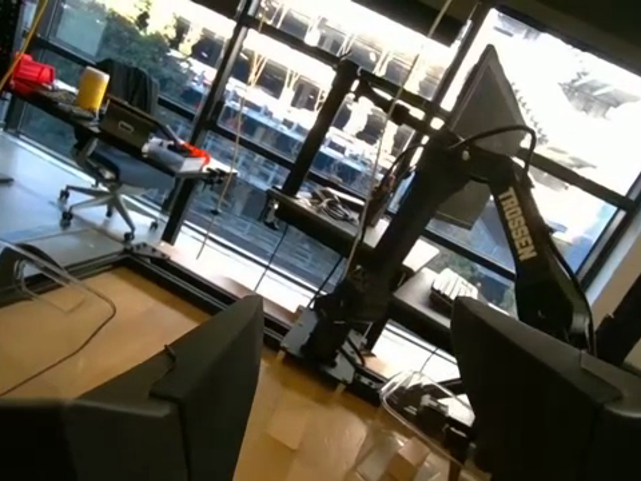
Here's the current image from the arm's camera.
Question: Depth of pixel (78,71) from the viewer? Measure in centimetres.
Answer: 366.4 centimetres

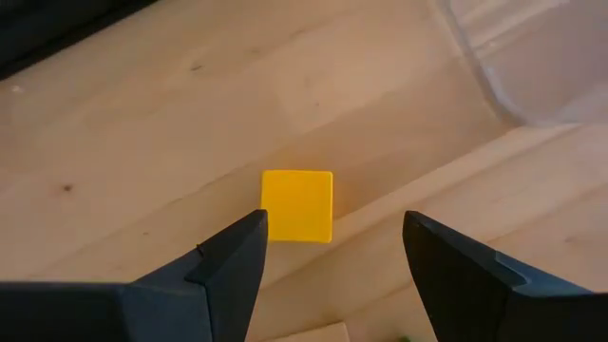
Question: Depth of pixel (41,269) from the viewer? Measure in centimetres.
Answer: 16.0 centimetres

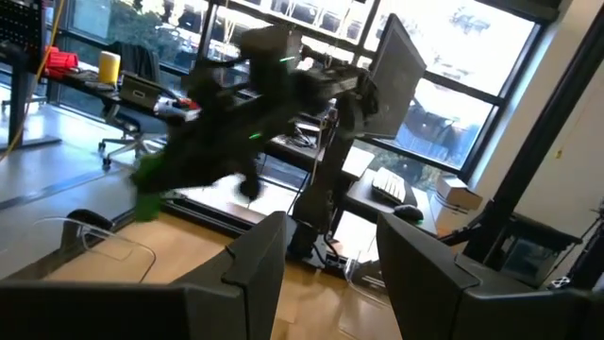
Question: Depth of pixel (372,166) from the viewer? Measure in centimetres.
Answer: 158.2 centimetres

